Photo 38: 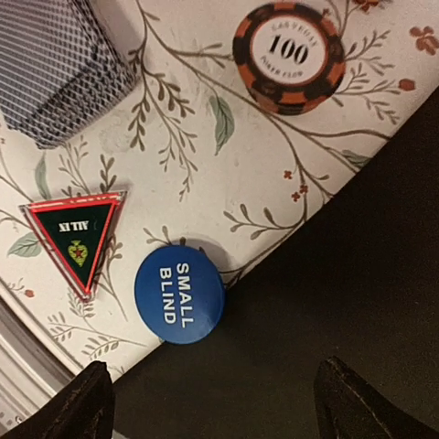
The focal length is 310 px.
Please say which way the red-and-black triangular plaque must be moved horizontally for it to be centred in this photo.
right

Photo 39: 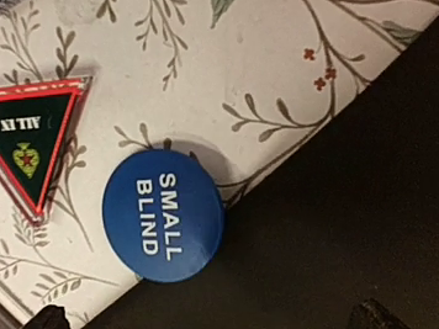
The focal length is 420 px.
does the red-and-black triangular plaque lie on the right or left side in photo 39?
left

